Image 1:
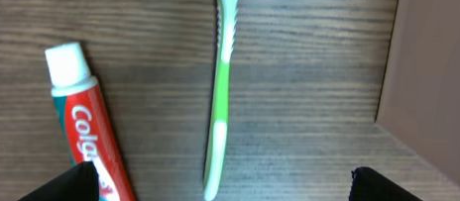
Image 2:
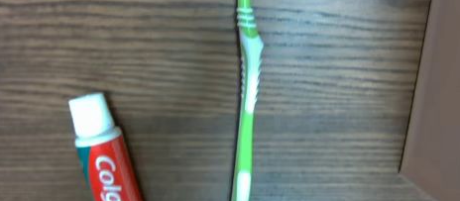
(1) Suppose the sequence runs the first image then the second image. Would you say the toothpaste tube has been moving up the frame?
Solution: no
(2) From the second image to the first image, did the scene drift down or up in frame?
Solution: up
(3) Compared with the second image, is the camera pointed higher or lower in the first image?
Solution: lower
